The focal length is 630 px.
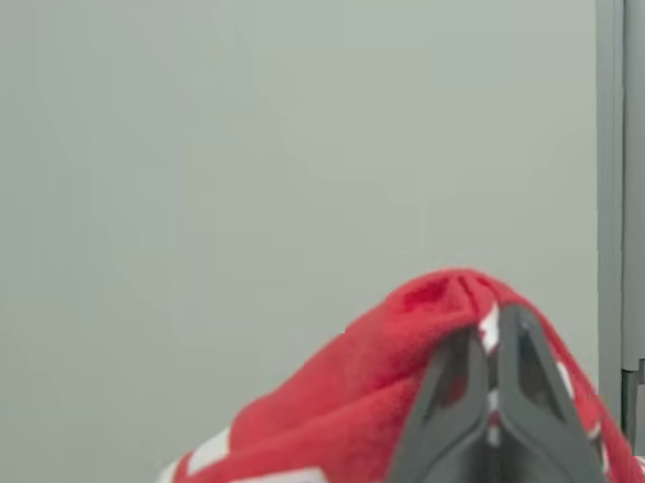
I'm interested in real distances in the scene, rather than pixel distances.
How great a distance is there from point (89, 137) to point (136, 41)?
0.307 feet

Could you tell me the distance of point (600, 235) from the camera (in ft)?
2.018

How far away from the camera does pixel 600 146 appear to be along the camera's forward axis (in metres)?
0.593

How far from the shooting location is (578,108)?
0.586m

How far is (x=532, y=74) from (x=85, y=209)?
426mm

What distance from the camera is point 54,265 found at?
657mm

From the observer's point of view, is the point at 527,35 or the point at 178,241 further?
the point at 178,241

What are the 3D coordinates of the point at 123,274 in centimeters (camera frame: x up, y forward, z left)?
(-3.3, 65.6, 17.7)

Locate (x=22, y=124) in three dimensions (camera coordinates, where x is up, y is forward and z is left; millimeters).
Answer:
(97, 626, 245)

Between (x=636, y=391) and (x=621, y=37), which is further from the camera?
(x=636, y=391)

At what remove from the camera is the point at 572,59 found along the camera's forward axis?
22.66 inches

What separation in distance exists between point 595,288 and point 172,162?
1.418 ft

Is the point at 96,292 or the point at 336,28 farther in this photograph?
the point at 96,292

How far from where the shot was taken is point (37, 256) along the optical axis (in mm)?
655

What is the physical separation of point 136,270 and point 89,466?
0.218 metres

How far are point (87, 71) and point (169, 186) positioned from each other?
0.369 ft

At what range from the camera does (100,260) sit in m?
0.654

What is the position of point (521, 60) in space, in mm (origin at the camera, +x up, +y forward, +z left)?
(173, 580, -184)

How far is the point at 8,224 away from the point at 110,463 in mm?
254

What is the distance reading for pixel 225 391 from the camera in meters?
0.680

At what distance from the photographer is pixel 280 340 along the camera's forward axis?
66.4 centimetres
